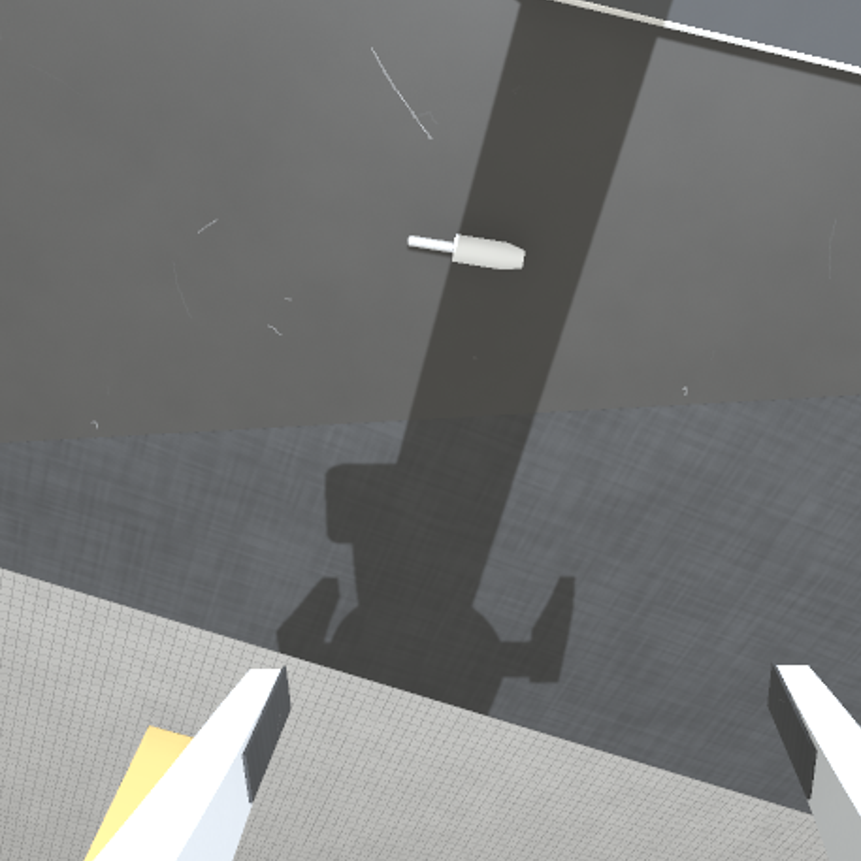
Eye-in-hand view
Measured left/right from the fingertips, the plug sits 0.8 inches to the left.
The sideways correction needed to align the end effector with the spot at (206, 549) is 6.2 inches to the left.
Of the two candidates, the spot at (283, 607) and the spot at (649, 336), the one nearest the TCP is the spot at (649, 336).
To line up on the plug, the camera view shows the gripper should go up.
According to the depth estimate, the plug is 12.9 inches from the camera.
